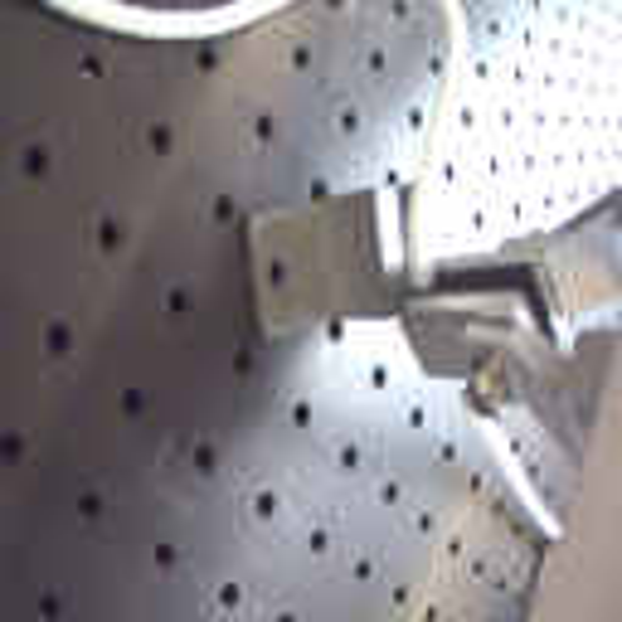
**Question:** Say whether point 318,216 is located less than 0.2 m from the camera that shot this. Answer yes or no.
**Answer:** yes

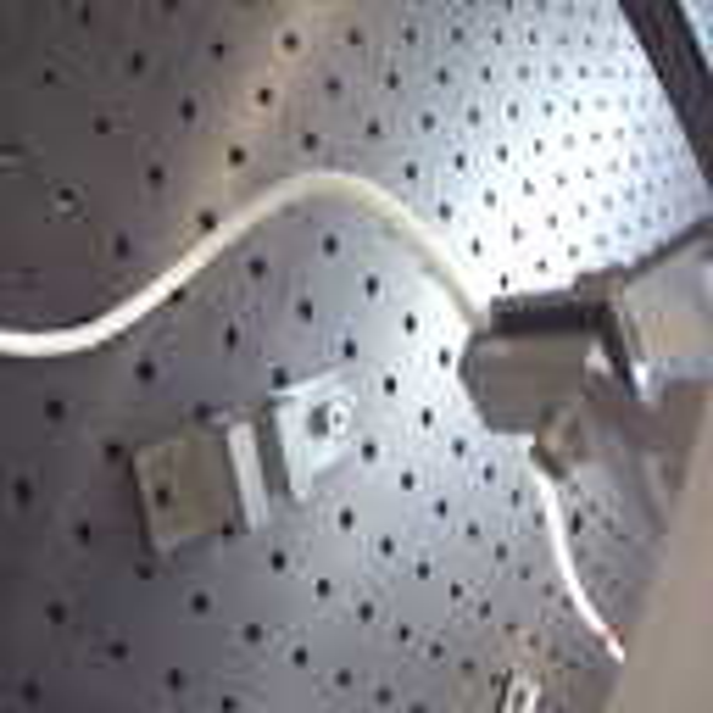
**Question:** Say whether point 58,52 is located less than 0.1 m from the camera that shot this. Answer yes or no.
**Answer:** no

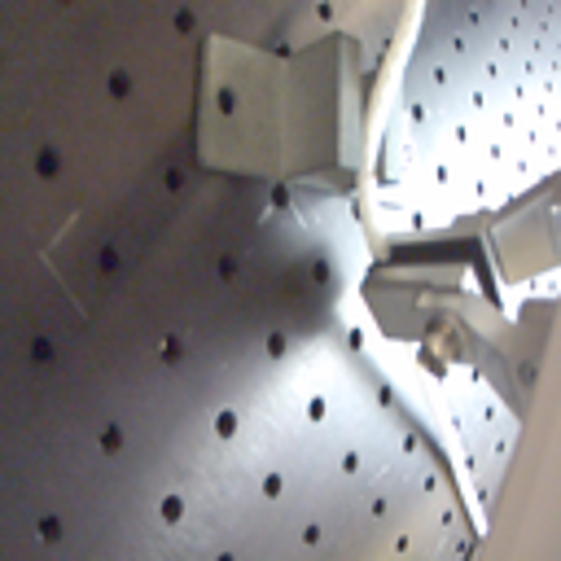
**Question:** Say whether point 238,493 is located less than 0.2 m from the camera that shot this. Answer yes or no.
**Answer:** yes

